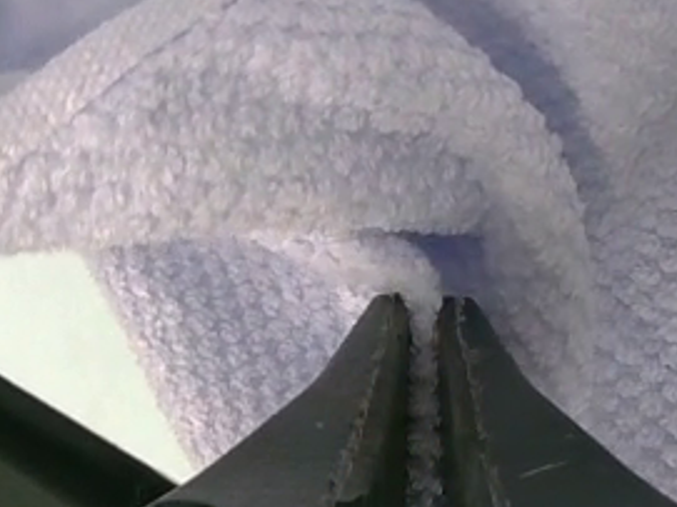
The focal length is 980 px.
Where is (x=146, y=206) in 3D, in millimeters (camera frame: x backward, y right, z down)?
(-141, -28, -7)

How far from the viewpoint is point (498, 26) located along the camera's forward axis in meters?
0.153

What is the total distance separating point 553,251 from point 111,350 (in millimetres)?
148

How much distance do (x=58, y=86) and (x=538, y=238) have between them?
0.246ft

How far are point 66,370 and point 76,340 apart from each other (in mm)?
11

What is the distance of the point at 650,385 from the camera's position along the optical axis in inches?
6.20

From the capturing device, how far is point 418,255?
15.3 centimetres

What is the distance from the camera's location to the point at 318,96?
14.4cm

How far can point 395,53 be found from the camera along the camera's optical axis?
145 mm

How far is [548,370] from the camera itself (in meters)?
0.154

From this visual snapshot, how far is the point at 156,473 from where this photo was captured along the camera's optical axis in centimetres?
26.7

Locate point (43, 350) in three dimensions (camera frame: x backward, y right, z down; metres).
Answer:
(-0.275, -0.083, 0.027)

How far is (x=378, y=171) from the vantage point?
14.7 cm

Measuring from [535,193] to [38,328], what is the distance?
0.566 feet

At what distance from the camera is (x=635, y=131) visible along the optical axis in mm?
153

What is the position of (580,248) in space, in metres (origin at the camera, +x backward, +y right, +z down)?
(-0.157, 0.040, -0.001)

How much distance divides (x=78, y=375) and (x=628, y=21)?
0.183 metres
